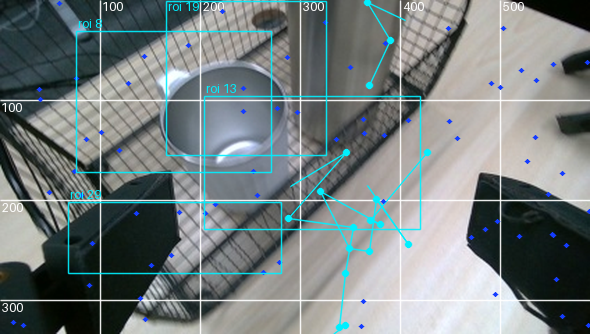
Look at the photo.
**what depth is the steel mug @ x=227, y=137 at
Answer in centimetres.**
30.1

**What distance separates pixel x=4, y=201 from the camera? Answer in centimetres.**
30.5

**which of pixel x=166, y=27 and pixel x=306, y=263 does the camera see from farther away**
pixel x=166, y=27

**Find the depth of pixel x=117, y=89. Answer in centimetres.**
37.0

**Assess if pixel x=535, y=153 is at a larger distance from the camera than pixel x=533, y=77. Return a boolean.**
false

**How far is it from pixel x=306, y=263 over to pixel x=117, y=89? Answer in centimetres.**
31.0

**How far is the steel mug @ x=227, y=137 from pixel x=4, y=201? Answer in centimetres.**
23.6

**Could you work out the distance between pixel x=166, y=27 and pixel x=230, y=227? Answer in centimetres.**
140.0

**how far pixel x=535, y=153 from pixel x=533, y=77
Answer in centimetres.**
11.1

